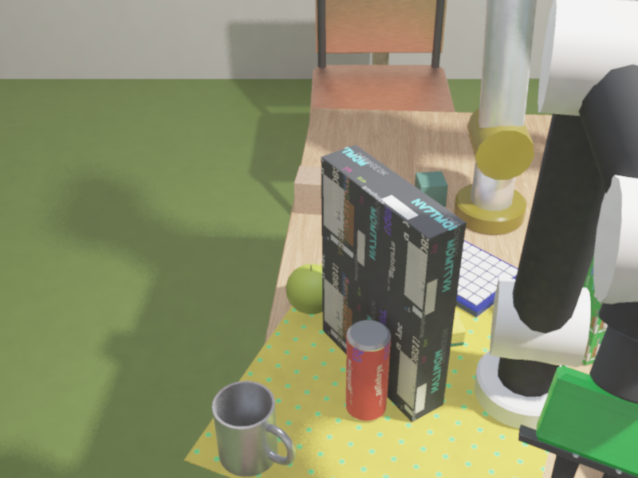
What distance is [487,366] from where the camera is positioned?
102.2 centimetres

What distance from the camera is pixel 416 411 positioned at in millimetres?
984

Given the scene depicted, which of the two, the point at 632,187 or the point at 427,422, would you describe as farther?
the point at 427,422

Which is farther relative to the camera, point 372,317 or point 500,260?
point 500,260

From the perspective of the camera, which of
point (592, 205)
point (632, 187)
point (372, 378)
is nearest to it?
point (632, 187)

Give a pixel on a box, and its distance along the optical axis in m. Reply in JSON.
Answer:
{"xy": [391, 272], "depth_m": 0.906}

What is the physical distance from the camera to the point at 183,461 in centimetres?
188.1

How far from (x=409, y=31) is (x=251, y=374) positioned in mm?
1748

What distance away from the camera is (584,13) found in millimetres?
616

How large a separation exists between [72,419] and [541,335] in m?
1.45

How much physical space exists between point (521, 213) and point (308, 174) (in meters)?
0.37

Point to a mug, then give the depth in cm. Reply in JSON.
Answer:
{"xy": [250, 441], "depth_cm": 89.2}

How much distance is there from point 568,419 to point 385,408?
0.41 meters

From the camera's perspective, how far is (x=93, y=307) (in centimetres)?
233.5

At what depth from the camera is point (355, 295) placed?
3.293 feet

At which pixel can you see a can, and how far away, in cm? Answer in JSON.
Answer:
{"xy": [367, 370], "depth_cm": 93.4}

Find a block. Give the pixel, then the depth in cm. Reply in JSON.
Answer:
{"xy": [432, 186], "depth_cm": 135.5}

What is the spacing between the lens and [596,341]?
3.425 feet

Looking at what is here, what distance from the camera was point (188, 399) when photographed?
2040 mm

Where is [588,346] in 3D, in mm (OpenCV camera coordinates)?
(365, 145, 1050)

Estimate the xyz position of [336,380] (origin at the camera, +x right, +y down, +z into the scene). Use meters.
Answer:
(0.023, 0.192, 1.053)
